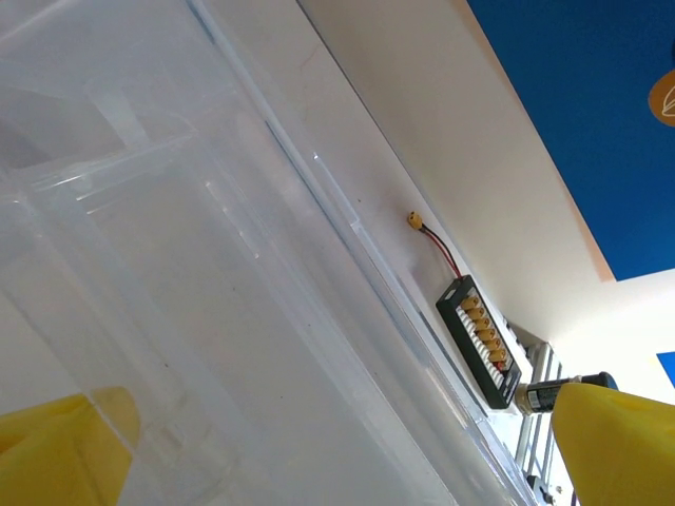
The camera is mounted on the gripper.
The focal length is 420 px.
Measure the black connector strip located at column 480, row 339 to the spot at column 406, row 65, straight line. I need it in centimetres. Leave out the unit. 34.7
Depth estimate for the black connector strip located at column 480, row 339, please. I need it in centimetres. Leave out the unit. 46.7
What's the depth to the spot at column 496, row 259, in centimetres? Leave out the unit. 60.0
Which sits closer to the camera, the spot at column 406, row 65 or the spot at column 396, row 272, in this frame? spot at column 396, row 272
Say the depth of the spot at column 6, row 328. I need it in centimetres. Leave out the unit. 19.7
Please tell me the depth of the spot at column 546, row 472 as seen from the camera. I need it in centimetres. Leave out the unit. 50.4
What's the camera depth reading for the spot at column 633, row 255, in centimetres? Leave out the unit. 51.0
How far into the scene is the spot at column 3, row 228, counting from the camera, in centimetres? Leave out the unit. 20.6
